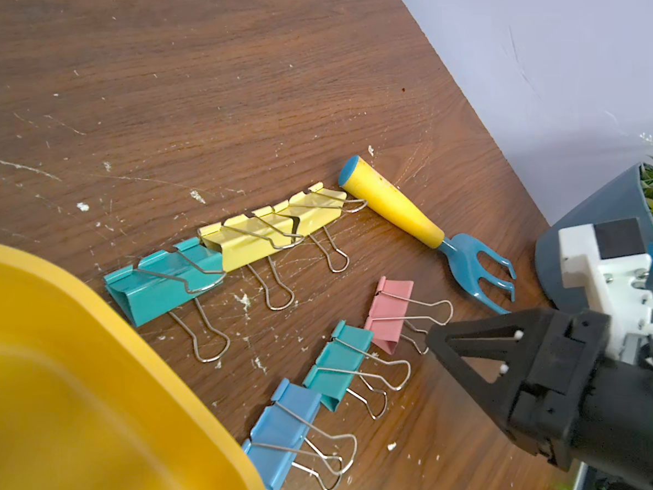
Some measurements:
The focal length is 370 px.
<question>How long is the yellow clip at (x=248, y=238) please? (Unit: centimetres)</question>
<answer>My estimate is 5.3 cm.</answer>
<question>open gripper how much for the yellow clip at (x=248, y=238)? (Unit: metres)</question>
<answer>It's about 0.029 m across.</answer>
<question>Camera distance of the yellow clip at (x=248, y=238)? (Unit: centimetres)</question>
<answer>Depth: 22.3 cm.</answer>
